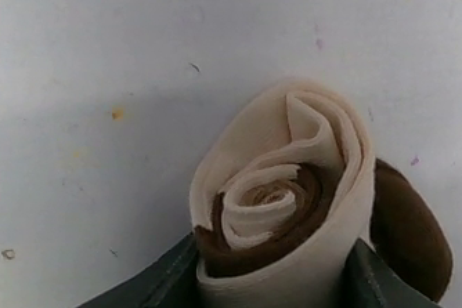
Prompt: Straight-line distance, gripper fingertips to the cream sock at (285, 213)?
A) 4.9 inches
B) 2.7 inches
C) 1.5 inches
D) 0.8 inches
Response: D

